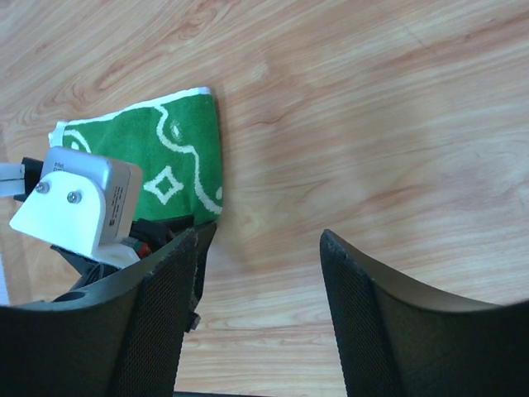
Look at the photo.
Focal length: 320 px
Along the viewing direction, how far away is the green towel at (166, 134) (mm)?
305 mm
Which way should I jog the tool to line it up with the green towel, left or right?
Left
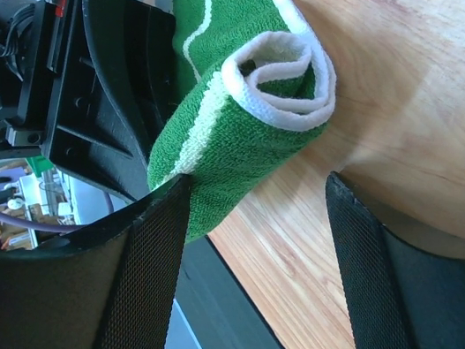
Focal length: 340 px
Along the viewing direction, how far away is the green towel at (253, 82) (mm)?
111 mm
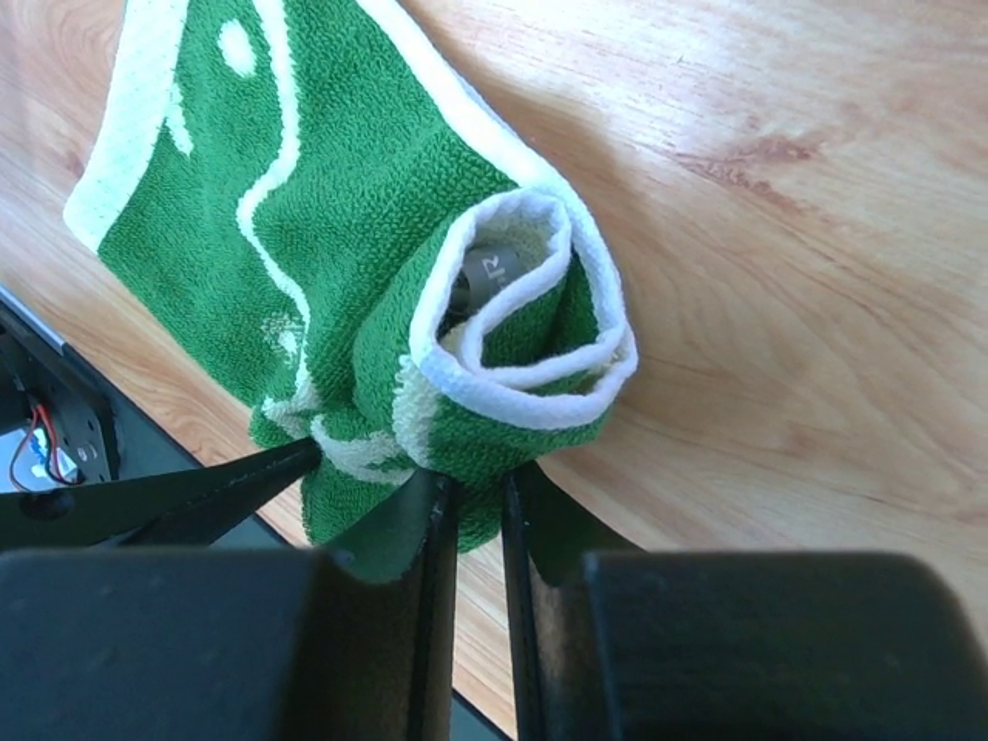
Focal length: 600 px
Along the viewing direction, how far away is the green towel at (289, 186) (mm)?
142 mm
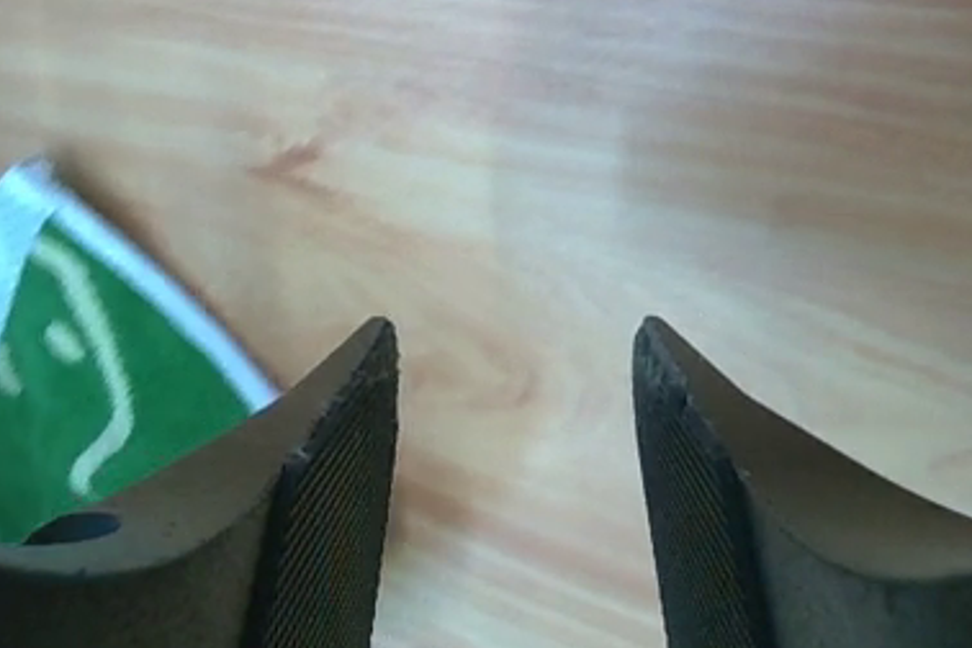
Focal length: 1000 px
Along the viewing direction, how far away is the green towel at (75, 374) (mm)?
274 mm
